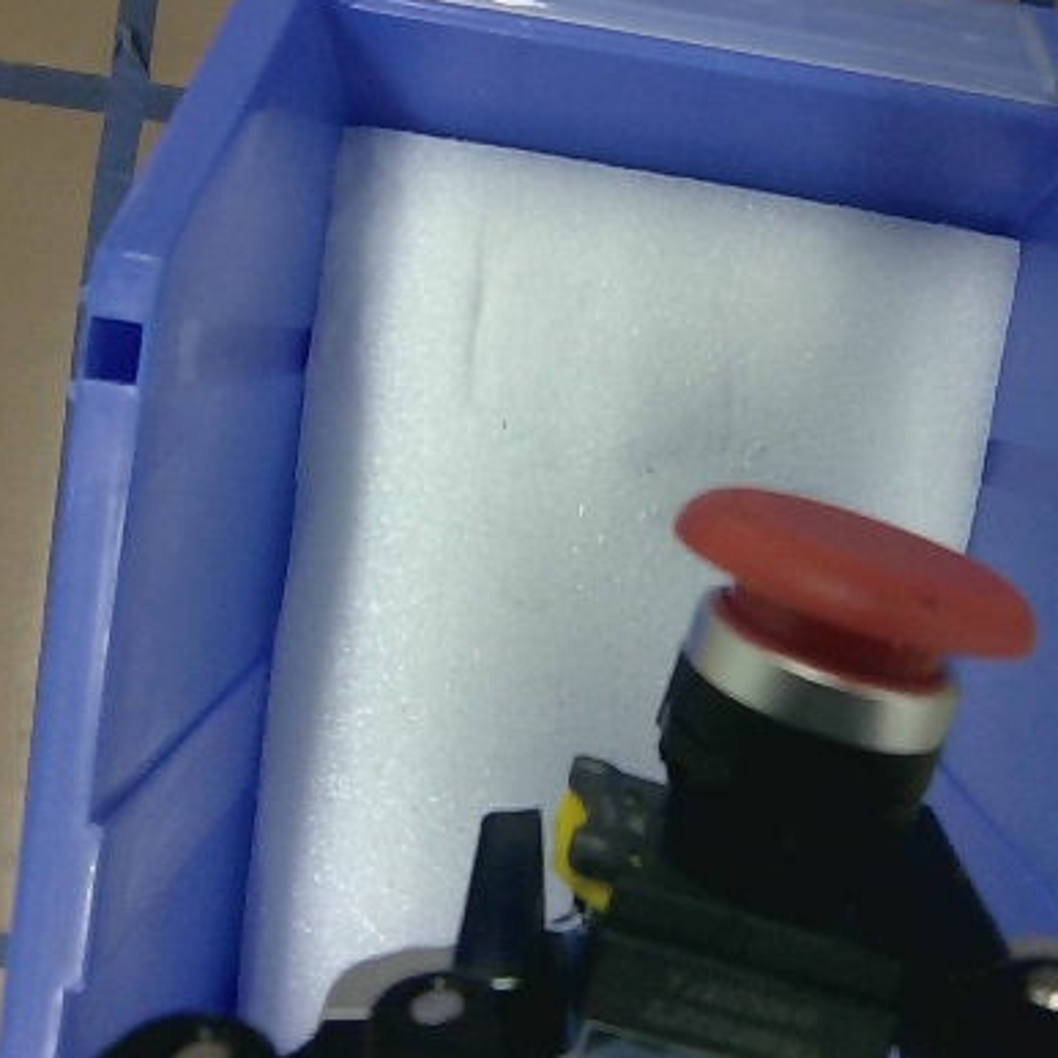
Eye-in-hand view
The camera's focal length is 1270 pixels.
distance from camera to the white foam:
0.317 m
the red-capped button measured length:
0.043 m
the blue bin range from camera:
0.284 m
